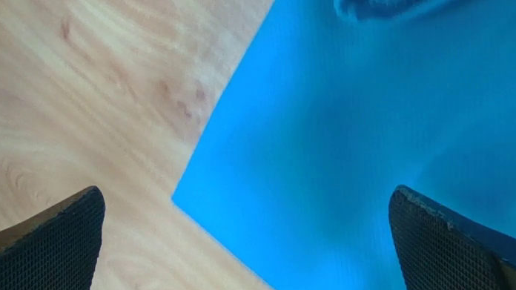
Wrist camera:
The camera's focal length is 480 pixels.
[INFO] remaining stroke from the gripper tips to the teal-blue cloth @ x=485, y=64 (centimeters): 3.2
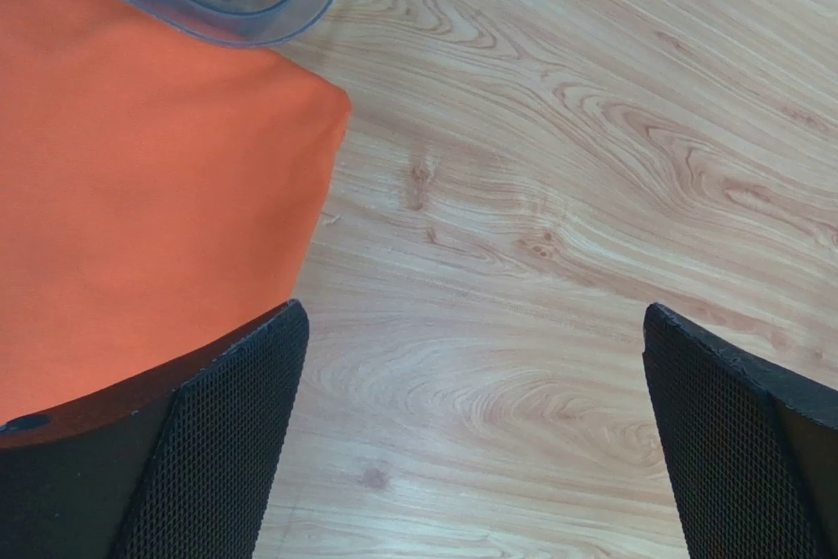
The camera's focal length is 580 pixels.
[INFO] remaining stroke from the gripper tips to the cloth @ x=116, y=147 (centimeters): 9.3
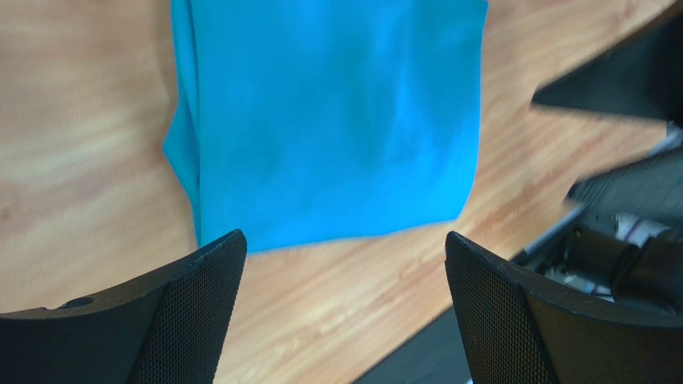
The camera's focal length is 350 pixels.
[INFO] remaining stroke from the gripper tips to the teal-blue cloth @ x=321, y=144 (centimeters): 9.7
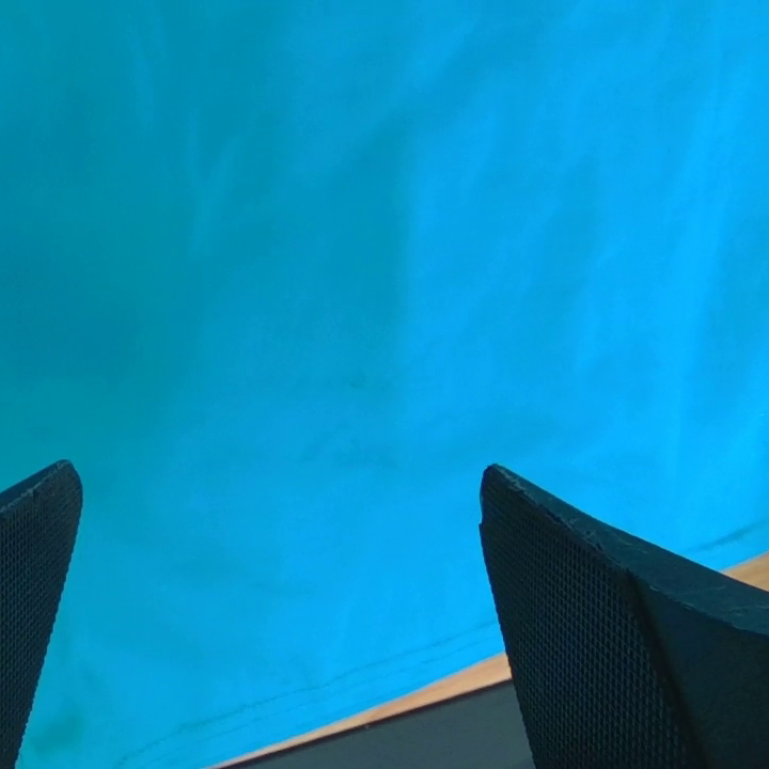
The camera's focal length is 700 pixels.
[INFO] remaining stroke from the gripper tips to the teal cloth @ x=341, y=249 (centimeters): 11.7
